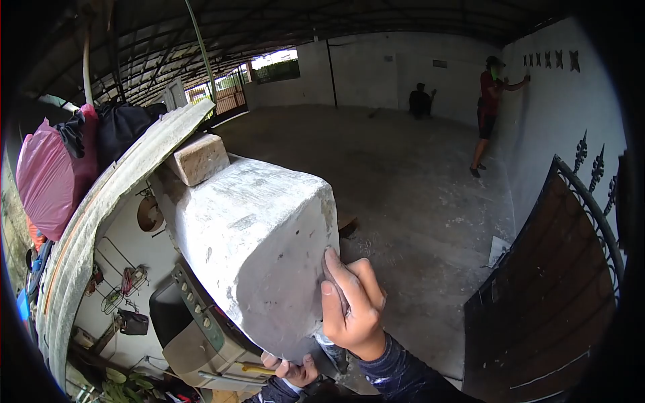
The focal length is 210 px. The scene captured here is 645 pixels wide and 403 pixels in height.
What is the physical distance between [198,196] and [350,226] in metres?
1.825

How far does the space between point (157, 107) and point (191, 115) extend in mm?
428

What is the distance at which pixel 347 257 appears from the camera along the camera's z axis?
1.702m

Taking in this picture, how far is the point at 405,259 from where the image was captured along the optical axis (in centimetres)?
159.2

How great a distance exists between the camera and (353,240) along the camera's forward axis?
5.974ft

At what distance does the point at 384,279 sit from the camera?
1516 millimetres

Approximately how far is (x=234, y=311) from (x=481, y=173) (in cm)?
338.6

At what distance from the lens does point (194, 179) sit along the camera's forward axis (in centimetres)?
20.0

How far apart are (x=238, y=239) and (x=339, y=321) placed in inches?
5.77

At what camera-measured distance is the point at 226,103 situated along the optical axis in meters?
6.862

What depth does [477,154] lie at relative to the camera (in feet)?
7.344

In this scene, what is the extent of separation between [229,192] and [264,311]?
0.369 feet

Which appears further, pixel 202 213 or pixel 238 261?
pixel 202 213

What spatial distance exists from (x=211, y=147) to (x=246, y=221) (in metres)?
0.117

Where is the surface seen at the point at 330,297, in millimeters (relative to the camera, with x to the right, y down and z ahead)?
(14, 100, 203)

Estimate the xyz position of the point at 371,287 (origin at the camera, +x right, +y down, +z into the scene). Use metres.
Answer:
(0.060, 0.092, 0.208)

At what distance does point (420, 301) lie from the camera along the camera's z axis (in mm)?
1362

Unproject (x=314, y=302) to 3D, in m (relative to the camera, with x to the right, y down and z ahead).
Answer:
(-0.003, 0.122, 0.233)

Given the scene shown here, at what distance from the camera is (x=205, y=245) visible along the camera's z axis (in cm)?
14.2
